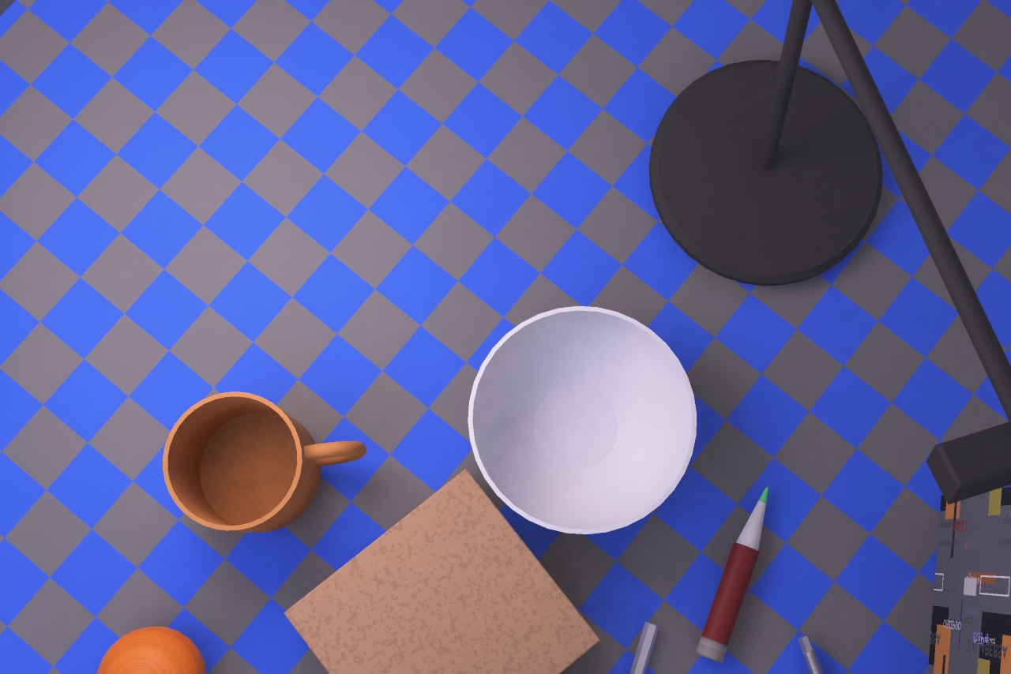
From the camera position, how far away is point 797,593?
0.84m

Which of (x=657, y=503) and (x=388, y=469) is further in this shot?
(x=388, y=469)

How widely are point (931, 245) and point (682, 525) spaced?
0.961 feet

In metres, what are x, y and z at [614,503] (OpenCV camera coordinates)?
(0.074, 0.113, 0.821)

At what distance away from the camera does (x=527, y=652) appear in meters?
0.76

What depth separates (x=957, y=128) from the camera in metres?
0.90

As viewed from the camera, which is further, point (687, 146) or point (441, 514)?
point (687, 146)

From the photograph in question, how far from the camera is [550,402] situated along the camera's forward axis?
853mm

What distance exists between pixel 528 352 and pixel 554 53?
0.767 feet

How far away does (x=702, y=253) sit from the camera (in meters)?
0.86

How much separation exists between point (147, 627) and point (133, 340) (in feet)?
0.67

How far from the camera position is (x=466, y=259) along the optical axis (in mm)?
874

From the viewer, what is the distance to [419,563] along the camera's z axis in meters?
0.77

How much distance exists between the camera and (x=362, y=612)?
76.5cm

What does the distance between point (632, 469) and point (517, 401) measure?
9.3 centimetres

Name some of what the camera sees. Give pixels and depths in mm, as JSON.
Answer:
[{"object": "box", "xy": [444, 599], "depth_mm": 767}, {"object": "mug", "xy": [246, 463], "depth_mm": 841}]

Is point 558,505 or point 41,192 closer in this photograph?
point 558,505

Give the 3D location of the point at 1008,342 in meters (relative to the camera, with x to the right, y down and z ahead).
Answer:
(0.363, 0.004, 0.871)
